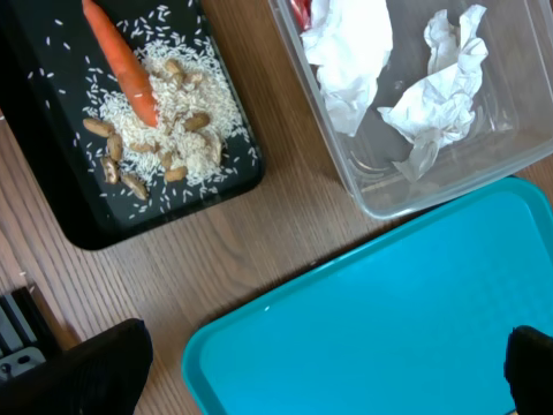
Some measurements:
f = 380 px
Along the direction of approach, how far does the carrot lie ahead of the tips in inches? Leave out the unit. Answer: 10.5
Project the fingertip-to-black tray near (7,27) vector onto the approach axis: how long is it in inches? Leave out the unit. Answer: 11.6
How far must I push the gripper forward so the fingertips line up with the small nut scrap near (129,179) in inches? Leave out the unit. Answer: 10.1
Operator check: the small nut scrap near (129,179) left or right of TCP? Answer: left
how much do we translate the arm in the plane normal to the approach direction to target the black tray
[inches] Answer: left by 11.3 and up by 2.8
What's the lateral misalignment of the carrot relative to the jaws in inches? Answer: left by 6.7
